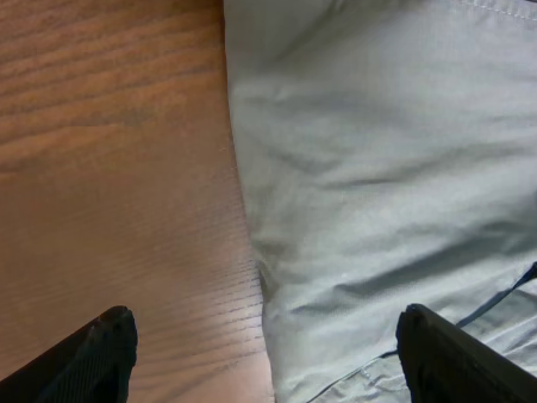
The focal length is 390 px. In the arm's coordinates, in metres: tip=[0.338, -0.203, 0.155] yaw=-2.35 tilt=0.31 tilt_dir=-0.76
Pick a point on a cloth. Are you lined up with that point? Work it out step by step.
Cloth: pixel (423, 92)
Going straight down, the gripper lands at: (268, 207)
Offset right in the image ~ 0.090 m
Offset up in the image ~ 0.072 m
Image right, in the arm's axes = (cos(yaw), sin(yaw)) = (cos(-2.35), sin(-2.35)) = (-0.703, -0.711)
Image up, in the arm's axes = (-sin(yaw), cos(yaw)) = (0.711, -0.703)
Move = offset right * image right + offset up * image up = 0.090 * (-0.703, -0.711) + 0.072 * (0.711, -0.703) = (-0.012, -0.115) m
Target = tip + move = (0.338, -0.203) + (-0.012, -0.115) = (0.326, -0.318) m
Distance to move = sqrt((-0.012)**2 + (-0.115)**2) = 0.116 m
Lined up (within 0.02 m)? 0.116 >= 0.02, so no
